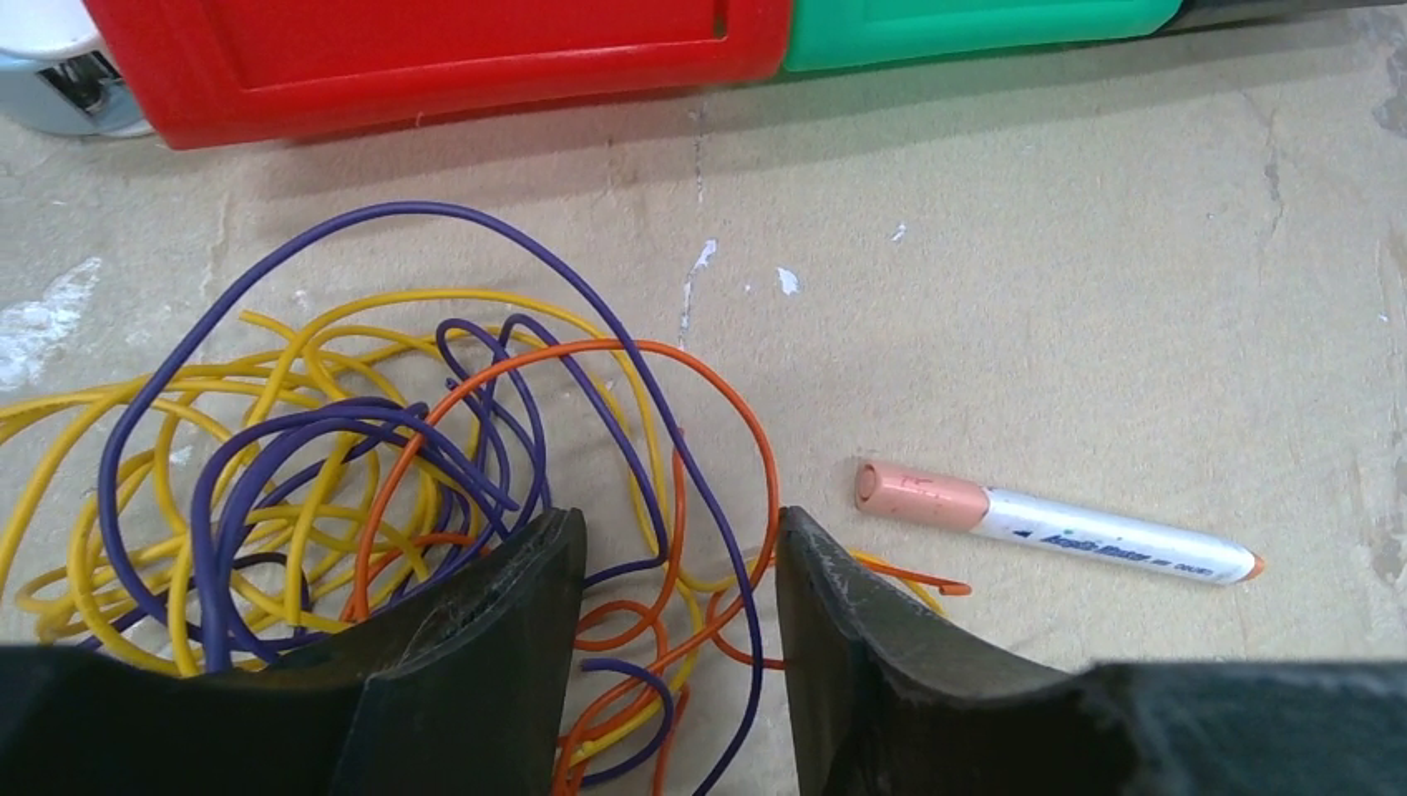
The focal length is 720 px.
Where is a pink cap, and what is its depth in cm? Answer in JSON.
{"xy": [923, 496], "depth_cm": 16.9}
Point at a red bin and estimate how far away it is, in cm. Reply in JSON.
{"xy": [448, 67], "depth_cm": 13.0}
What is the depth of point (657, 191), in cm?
17.4
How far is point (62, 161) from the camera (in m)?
0.14
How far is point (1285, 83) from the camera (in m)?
0.25
